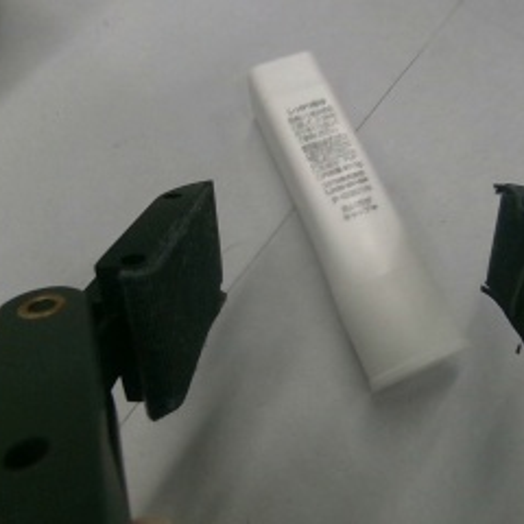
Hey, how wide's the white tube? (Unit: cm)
~2.0 cm.
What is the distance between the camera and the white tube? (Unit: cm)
~10.1 cm.
